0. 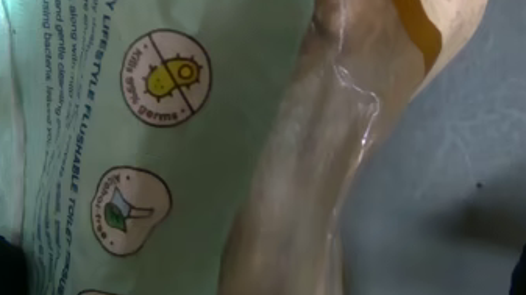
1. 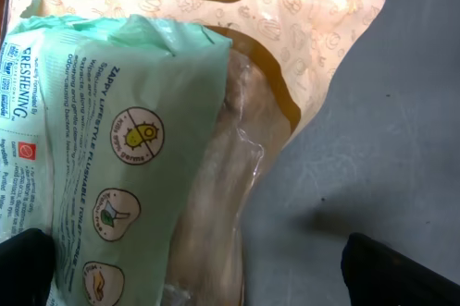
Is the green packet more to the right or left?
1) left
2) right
1)
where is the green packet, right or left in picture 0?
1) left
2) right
1)
